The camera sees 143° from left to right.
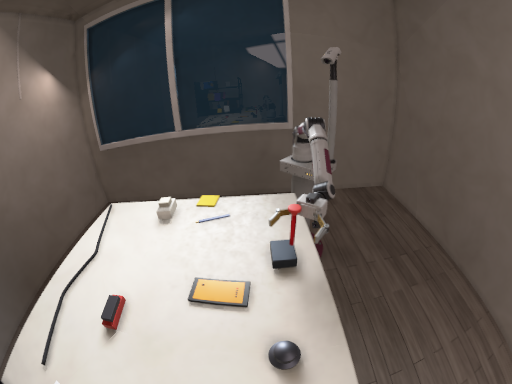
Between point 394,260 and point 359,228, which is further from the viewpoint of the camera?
point 359,228

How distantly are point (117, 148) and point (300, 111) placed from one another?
2496 mm

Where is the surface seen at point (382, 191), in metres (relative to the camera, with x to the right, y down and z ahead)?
(1.885, -0.007, 2.654)

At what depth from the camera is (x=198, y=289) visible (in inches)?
24.36

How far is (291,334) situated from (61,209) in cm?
284.2

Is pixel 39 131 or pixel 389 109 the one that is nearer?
pixel 39 131

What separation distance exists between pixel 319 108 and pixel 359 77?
0.70 metres

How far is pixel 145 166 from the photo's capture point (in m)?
2.53

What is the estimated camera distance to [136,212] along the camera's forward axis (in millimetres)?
1073

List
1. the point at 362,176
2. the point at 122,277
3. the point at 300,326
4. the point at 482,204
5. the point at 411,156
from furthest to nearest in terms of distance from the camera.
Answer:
the point at 362,176 > the point at 411,156 > the point at 482,204 > the point at 122,277 > the point at 300,326

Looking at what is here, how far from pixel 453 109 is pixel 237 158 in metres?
2.58

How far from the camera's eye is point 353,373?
340 millimetres

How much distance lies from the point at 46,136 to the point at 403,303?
396.4cm

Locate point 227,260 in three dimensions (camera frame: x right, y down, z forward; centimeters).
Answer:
(-11.0, 26.4, 75.5)

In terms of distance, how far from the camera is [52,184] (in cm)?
160.0

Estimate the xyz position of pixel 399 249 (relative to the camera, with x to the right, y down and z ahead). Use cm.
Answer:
(143.6, 57.6, 164.6)

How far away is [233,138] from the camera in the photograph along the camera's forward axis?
2.42 meters

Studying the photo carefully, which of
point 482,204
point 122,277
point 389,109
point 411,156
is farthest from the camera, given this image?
point 389,109

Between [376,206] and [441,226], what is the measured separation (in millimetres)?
918

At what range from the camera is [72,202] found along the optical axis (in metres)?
1.96

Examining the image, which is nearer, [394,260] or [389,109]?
[394,260]

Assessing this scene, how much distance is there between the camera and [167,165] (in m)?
2.54

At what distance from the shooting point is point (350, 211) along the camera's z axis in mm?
2291
